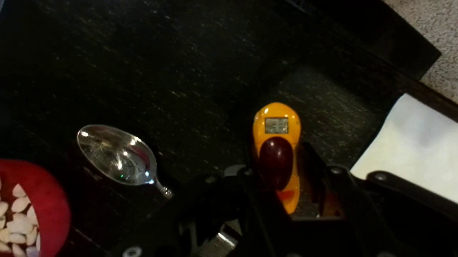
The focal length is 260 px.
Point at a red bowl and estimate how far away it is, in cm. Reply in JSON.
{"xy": [21, 172], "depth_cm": 21.3}
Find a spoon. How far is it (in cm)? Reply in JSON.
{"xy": [116, 152], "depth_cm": 21.8}
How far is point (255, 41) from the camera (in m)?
0.21
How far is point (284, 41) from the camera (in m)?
0.20
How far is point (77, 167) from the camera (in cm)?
24.2
